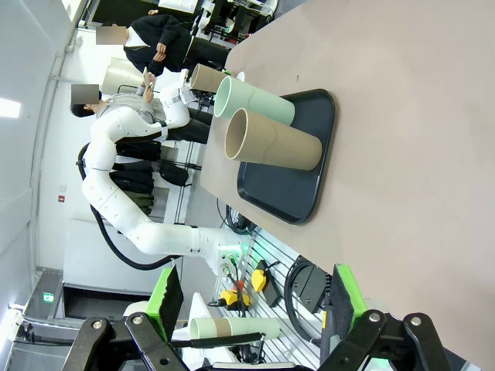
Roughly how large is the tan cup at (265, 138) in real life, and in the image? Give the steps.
Real span ~ 16.9 cm
Endpoints: (227, 132), (321, 147)
Span in pixels = sqrt((321 - 227)**2 + (147 - 132)**2) = 95 px
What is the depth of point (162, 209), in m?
4.392
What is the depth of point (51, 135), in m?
3.374
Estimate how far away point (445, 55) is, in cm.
27.3
